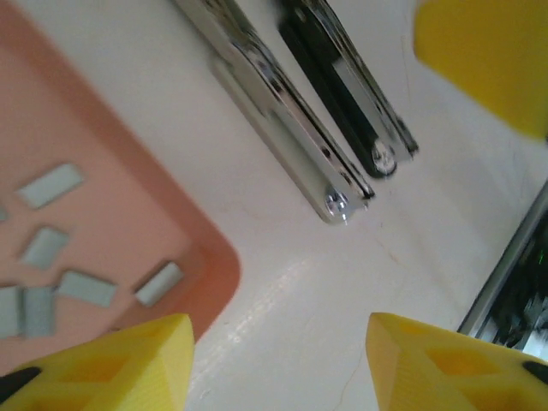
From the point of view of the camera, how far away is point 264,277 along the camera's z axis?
235 millimetres

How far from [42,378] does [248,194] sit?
0.176 metres

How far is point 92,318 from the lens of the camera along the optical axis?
180mm

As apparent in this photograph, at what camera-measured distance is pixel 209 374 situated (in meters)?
0.214

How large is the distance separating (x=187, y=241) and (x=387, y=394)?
0.153 meters

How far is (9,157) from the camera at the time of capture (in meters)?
0.165

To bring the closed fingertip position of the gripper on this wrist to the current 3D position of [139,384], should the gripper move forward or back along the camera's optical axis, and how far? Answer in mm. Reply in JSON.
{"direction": "back", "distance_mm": 32}

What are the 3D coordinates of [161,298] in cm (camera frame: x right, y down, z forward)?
(-6.7, 5.5, 19.8)

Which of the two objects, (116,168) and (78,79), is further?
(116,168)

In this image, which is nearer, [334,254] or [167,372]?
[167,372]

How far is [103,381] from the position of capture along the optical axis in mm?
61

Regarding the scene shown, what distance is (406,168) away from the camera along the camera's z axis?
312 millimetres

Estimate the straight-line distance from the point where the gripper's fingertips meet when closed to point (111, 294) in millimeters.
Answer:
126

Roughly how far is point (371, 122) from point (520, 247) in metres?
0.283

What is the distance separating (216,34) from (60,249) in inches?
5.83

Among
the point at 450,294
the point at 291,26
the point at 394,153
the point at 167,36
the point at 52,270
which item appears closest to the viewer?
the point at 52,270

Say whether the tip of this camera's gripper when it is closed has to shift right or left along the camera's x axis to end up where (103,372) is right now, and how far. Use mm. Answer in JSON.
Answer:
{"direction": "left", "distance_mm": 38}

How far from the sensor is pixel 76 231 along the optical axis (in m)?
0.179

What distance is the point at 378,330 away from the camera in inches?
3.31

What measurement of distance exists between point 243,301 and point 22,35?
18.5 centimetres

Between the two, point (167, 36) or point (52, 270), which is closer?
point (52, 270)

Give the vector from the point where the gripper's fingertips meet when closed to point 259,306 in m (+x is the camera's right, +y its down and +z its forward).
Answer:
(-0.012, 0.036, 0.139)

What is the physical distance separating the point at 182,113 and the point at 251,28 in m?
0.067

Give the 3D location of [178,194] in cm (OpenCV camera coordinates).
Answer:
(-4.9, -0.5, 17.2)

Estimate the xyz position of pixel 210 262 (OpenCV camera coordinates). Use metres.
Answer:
(-0.039, 0.035, 0.206)

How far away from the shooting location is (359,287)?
27.9 centimetres

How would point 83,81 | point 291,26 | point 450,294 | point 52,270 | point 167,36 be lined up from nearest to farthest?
point 83,81
point 52,270
point 167,36
point 291,26
point 450,294
